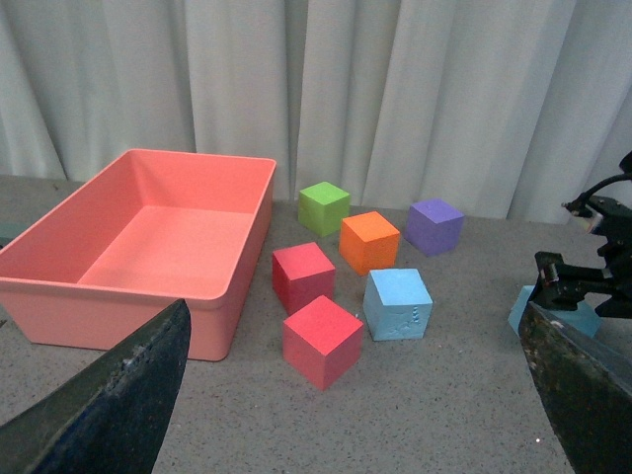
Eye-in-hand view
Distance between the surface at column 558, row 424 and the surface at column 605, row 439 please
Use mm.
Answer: approx. 13 millimeters
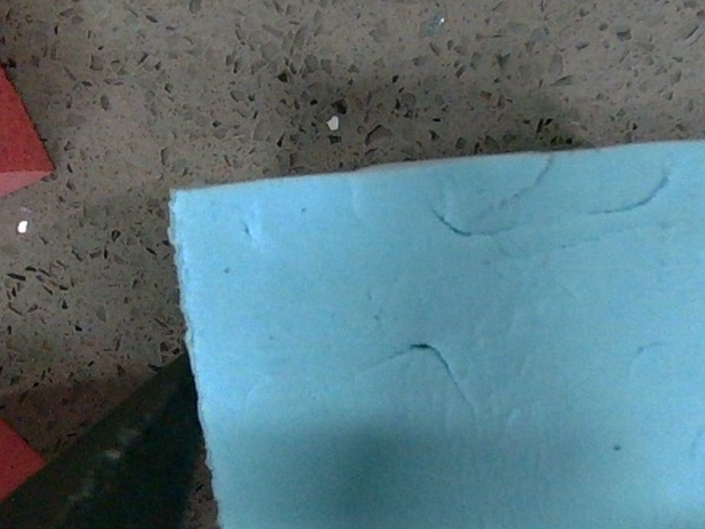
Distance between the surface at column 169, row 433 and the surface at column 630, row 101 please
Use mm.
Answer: approx. 100 millimeters
